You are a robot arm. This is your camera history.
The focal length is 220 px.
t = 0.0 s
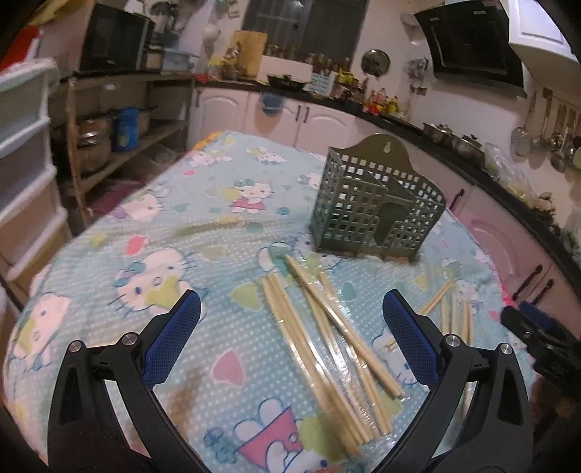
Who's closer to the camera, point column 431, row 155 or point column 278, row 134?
Closer: point column 431, row 155

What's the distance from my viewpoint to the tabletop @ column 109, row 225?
Depth: 220 mm.

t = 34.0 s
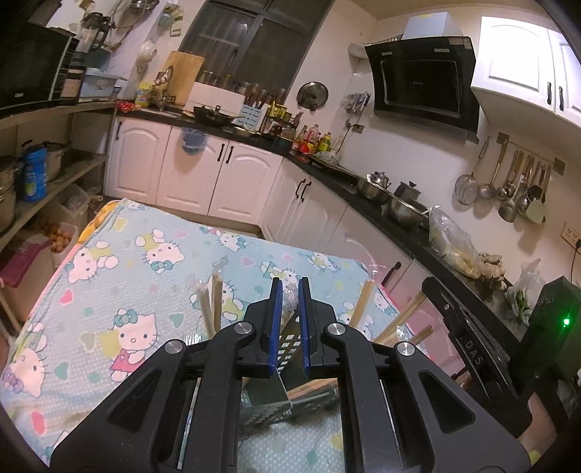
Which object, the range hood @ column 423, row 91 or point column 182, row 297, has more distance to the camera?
The range hood @ column 423, row 91, I'd say.

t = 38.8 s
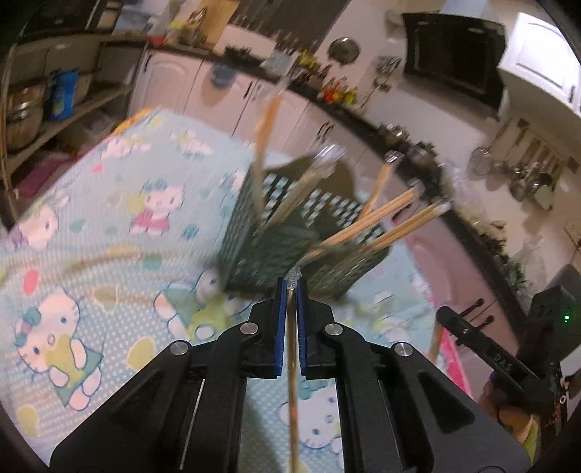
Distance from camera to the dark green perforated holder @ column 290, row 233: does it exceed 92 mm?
Yes

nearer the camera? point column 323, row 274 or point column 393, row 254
Point column 323, row 274 is closer to the camera.

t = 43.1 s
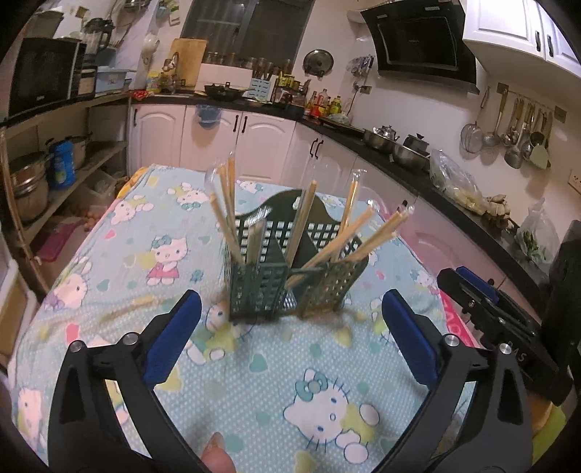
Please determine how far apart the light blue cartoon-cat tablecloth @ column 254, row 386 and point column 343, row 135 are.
It comes to 1129 mm.

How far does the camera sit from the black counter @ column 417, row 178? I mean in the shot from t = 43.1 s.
Its depth is about 627 mm.

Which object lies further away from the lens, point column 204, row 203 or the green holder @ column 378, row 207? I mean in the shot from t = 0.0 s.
Point column 204, row 203, I'd say.

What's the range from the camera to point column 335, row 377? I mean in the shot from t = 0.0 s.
It's about 160 mm away.

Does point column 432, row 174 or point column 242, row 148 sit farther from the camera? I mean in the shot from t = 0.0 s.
Point column 432, row 174 lies farther out.

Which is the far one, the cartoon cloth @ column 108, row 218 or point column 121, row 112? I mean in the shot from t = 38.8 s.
It would be point column 121, row 112.

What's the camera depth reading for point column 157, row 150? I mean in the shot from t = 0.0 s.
Approximately 1126 mm.

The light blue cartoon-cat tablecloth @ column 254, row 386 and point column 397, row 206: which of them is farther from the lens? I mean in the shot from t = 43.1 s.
Looks like point column 397, row 206.

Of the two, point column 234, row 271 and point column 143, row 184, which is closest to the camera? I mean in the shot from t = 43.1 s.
Point column 234, row 271 is closer to the camera.

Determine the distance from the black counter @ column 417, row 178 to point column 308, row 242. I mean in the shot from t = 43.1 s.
Roughly 535 mm in a straight line.

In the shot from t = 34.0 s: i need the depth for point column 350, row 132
It's 1822 mm away.

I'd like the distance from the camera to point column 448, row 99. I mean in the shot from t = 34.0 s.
Roughly 840 mm.

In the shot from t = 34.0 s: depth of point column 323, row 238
Approximately 1044 mm.

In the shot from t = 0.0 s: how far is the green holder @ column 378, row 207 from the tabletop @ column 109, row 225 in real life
344 mm

